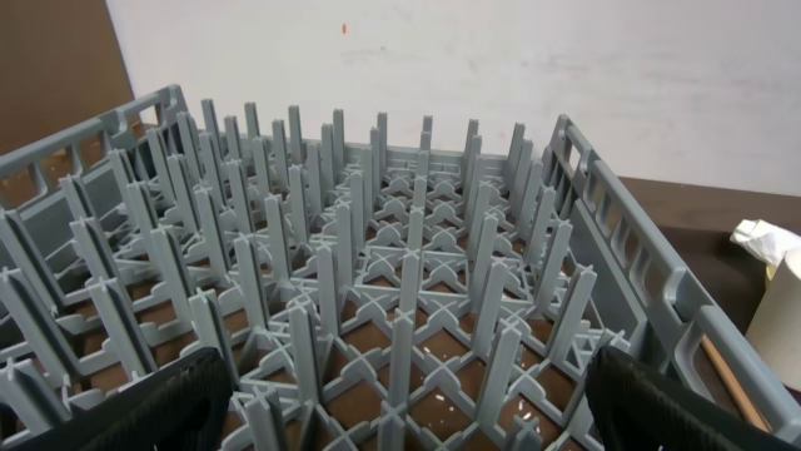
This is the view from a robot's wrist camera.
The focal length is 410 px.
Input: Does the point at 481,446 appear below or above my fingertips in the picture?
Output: The point at 481,446 appears below the fingertips in the picture.
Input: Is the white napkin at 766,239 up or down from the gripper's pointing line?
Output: Move down.
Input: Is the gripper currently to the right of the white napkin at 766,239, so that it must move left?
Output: No
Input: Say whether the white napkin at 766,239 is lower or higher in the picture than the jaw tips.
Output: In the picture, the white napkin at 766,239 appears higher than the jaw tips.
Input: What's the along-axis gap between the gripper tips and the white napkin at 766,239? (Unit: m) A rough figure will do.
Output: 0.26 meters more.
